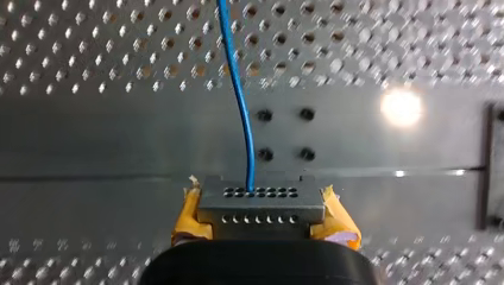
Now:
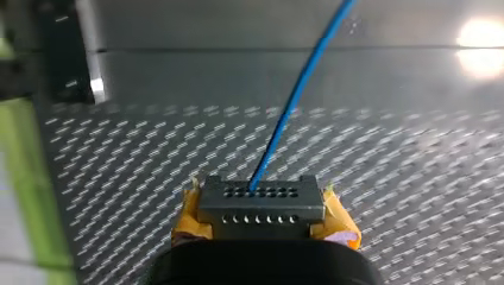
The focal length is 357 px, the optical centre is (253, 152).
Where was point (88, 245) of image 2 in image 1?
out of view
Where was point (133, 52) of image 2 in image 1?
out of view
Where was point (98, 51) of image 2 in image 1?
out of view
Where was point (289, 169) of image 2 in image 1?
out of view
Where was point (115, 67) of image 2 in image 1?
out of view
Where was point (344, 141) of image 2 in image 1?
[44, 278]
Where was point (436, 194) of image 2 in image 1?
out of view
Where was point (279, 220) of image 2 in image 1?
moved
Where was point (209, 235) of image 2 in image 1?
moved
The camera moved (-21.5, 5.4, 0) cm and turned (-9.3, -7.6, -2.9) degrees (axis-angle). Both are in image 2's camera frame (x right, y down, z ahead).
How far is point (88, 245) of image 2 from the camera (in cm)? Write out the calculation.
In image 1: out of view, so can't triangulate
Depth ≈ 42.0 cm
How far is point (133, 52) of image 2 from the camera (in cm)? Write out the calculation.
In image 1: out of view, so can't triangulate
Depth ≈ 33.1 cm
